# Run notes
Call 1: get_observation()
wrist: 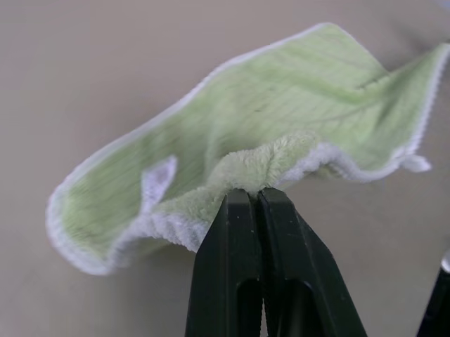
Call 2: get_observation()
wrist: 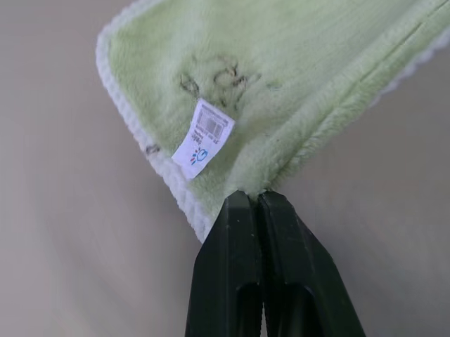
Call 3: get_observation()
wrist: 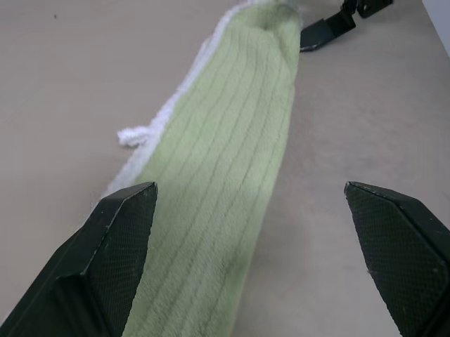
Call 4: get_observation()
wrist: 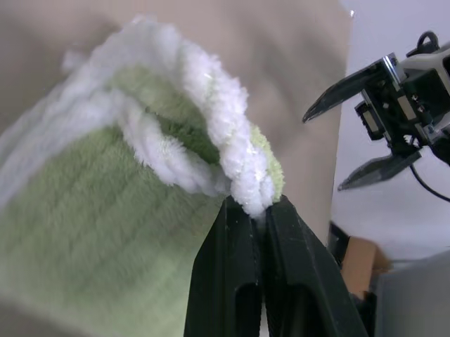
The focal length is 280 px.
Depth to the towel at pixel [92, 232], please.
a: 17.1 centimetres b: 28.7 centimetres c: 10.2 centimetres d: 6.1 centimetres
c: 10.2 centimetres
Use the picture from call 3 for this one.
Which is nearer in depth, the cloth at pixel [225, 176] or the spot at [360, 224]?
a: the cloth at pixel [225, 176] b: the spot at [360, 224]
b: the spot at [360, 224]
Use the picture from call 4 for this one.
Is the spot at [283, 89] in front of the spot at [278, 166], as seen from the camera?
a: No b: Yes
a: No
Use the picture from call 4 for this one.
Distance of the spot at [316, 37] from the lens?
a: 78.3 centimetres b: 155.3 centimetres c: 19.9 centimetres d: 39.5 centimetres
d: 39.5 centimetres
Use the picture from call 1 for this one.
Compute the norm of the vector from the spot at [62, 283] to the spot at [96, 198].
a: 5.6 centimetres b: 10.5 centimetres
a: 5.6 centimetres
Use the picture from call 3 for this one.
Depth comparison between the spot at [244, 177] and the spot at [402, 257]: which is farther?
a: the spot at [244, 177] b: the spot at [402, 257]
a: the spot at [244, 177]
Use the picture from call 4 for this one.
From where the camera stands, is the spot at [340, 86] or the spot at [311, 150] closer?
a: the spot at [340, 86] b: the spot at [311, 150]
a: the spot at [340, 86]
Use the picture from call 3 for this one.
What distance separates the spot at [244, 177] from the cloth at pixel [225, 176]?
1.3 centimetres
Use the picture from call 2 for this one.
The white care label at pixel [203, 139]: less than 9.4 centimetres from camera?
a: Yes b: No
b: No
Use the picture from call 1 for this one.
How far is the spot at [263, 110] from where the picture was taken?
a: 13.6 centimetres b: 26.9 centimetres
b: 26.9 centimetres
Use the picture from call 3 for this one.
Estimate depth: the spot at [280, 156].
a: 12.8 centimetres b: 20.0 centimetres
b: 20.0 centimetres
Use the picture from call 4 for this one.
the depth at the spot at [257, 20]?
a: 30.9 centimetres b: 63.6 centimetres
a: 30.9 centimetres
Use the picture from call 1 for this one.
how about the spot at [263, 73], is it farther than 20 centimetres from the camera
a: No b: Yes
b: Yes
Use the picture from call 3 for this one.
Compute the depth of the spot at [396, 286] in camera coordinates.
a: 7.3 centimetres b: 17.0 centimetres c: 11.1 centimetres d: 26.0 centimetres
a: 7.3 centimetres
